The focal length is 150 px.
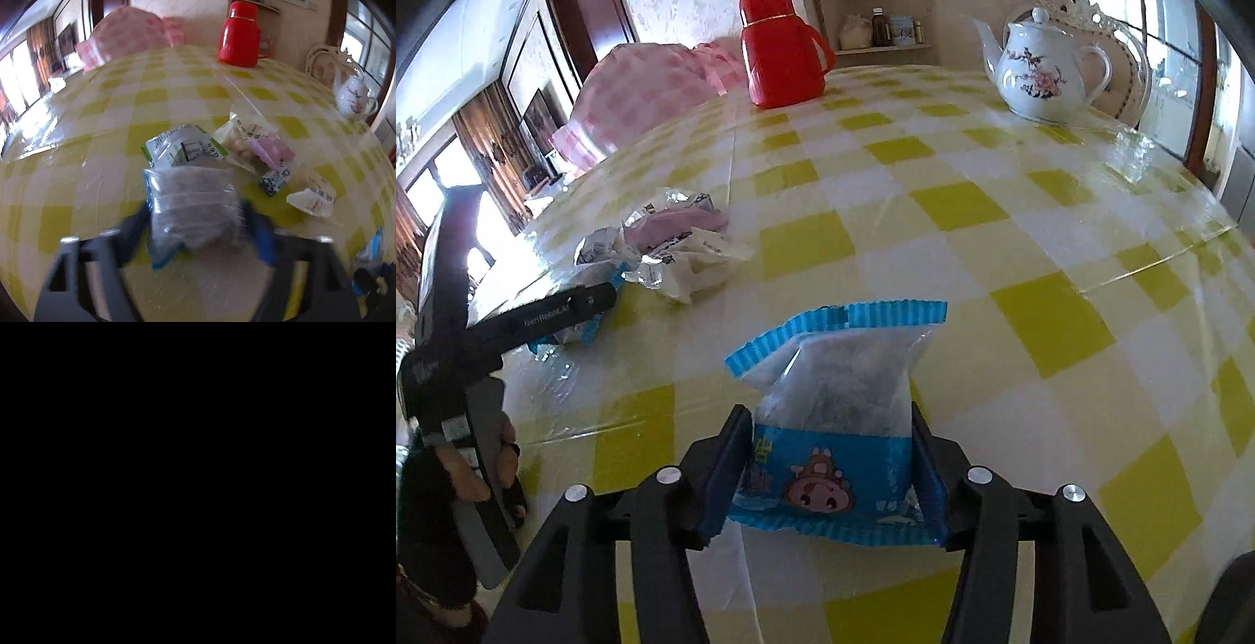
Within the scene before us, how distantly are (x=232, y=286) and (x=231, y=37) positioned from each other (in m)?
0.55

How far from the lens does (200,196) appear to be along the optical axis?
0.10 meters

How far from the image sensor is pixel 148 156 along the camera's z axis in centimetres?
15.2

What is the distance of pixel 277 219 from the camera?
0.12 meters

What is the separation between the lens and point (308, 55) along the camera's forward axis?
721mm

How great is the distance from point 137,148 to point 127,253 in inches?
4.87

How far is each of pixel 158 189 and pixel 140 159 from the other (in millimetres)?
68

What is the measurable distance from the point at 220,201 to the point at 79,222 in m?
0.13

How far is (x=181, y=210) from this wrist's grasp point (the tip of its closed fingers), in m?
0.04

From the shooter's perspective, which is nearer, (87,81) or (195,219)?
(195,219)

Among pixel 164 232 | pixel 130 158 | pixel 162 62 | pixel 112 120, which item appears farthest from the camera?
pixel 162 62

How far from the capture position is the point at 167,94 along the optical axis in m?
0.25

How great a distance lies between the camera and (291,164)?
162mm

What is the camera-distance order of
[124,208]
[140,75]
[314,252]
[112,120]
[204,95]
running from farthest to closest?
[140,75] > [204,95] > [112,120] > [124,208] > [314,252]

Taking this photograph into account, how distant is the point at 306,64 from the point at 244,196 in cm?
130.8

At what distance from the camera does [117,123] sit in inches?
7.55

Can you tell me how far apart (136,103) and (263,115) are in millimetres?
210

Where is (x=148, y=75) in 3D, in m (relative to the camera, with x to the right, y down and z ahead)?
(-0.118, -0.212, 0.314)

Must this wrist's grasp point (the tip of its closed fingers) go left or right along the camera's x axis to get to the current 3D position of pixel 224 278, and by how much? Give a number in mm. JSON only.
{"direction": "right", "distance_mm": 20}

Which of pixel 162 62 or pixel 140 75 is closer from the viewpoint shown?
pixel 140 75

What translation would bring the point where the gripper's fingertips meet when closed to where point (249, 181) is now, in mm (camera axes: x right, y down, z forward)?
(51, -16, 14)

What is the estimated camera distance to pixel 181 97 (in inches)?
9.57

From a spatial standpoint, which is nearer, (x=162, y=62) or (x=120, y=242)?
(x=120, y=242)

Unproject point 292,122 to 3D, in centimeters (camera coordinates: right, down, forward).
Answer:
(16.4, -7.1, 22.3)

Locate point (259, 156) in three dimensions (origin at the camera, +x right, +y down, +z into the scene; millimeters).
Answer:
(58, -7, 135)

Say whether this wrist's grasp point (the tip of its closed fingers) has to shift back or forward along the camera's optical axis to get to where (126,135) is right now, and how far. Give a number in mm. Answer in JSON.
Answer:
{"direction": "forward", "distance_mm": 47}

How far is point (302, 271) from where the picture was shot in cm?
8.5
